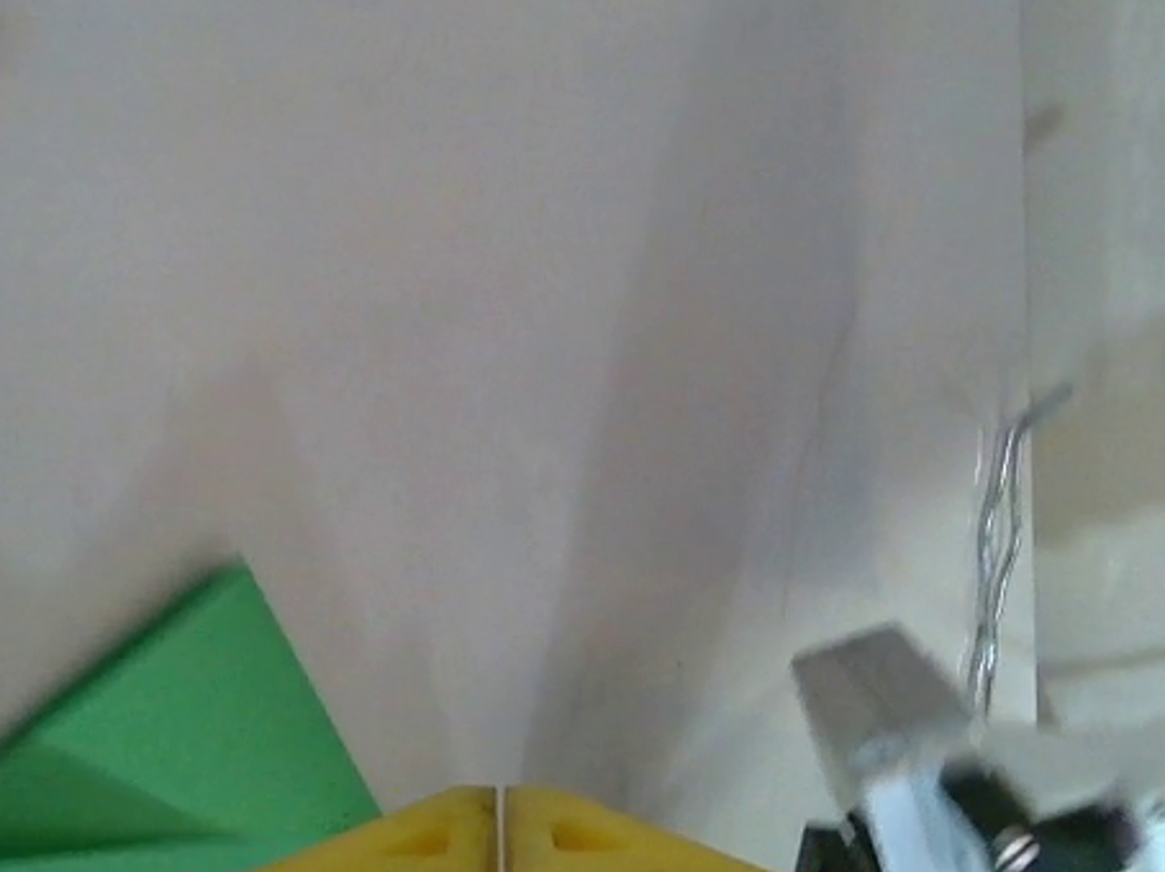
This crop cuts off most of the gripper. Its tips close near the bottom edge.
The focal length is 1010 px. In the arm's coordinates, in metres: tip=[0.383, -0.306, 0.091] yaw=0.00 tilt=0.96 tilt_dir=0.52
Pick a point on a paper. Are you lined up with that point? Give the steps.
Paper: at (101, 824)
Going straight down, the gripper lands at: (99, 711)
Error right in the image ≈ 0.000 m
Error up in the image ≈ -0.016 m
Image right, in the arm's axes = (cos(yaw), sin(yaw)) = (cos(0.00), sin(0.00)) = (1.000, 0.000)
Image up, in the arm's axes = (-sin(yaw), cos(yaw)) = (0.000, 1.000)
Move = error right · image right + error up · image up = 0.000 · (1.000, 0.000) + (-0.016) · (0.000, 1.000) = (0.000, -0.016) m
Target = tip + move = (0.383, -0.306) + (0.000, -0.016) = (0.383, -0.322) m
Distance to move = √(0.000² + (-0.016)²) = 0.016 m
Lined up (within 0.02 m)? 0.016 < 0.02, so yes
